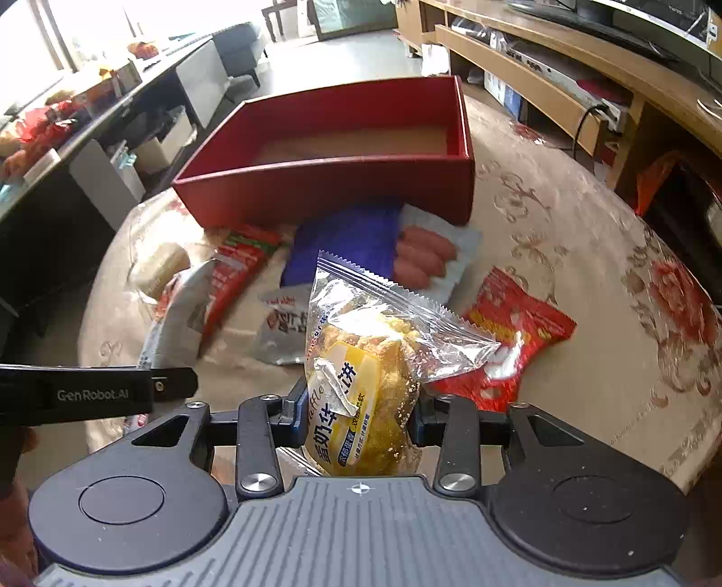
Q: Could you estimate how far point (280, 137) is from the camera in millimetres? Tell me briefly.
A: The camera's distance to point (280, 137) comes out to 398 millimeters.
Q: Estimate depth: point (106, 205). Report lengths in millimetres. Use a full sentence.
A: Seen from the camera, point (106, 205) lies at a depth of 483 millimeters.
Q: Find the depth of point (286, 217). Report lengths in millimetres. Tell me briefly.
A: Along the camera's viewing axis, point (286, 217) is 297 millimeters out.
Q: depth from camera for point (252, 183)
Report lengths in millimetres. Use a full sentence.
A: Relative to the camera, point (252, 183) sits at a depth of 265 millimeters.
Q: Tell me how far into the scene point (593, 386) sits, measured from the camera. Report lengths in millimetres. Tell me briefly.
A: The depth of point (593, 386) is 182 millimeters.
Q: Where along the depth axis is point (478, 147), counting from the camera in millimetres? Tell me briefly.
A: From the lens, point (478, 147) is about 323 millimeters away.
